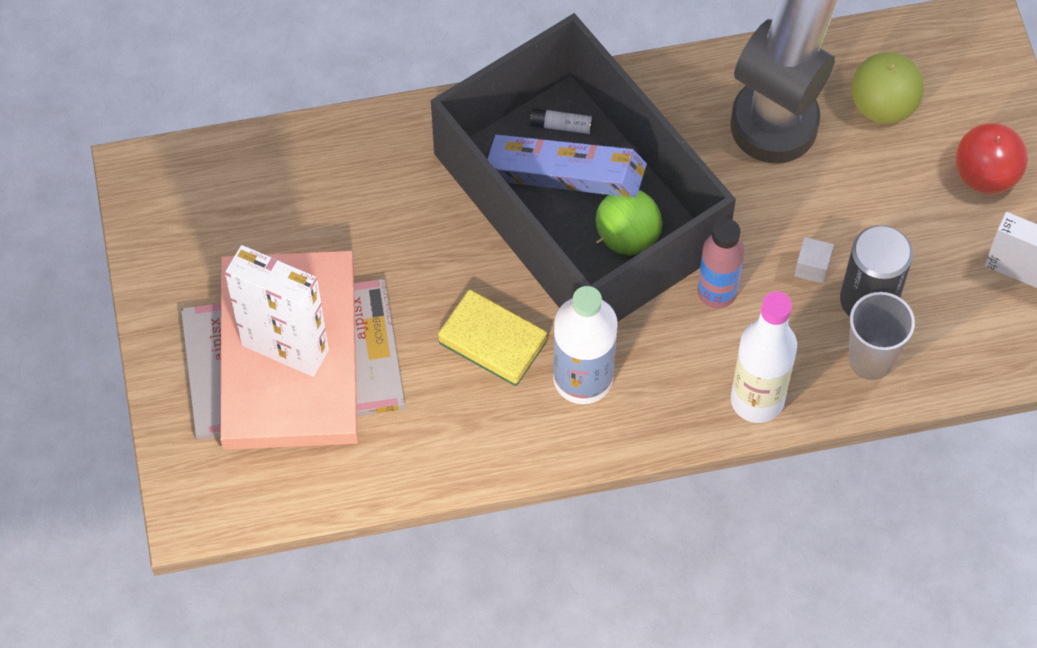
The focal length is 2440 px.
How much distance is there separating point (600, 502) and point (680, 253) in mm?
815

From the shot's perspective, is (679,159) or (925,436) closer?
(679,159)

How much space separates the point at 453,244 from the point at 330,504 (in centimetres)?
34.5

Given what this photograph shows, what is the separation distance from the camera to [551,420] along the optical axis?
2699mm

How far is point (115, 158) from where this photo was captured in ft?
9.342

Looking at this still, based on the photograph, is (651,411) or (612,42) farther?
(612,42)

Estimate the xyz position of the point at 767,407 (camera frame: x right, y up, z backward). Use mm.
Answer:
(271, -90, -2660)

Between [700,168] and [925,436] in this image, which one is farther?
[925,436]

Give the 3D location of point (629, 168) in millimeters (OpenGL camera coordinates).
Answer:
(123, 172, -2707)

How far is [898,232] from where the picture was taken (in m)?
2.663

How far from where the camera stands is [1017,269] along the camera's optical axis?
2755mm

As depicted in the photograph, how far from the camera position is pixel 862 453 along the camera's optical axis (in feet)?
11.434

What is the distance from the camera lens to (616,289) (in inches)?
105.27

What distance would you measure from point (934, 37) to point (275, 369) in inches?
35.08

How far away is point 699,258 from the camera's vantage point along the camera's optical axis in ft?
9.048

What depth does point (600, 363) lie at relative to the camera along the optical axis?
2.622m

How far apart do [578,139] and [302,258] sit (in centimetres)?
36.2

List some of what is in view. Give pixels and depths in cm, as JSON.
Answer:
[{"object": "bottle", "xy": [765, 362], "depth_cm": 256.6}, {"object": "cup", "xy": [878, 334], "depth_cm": 272.1}]
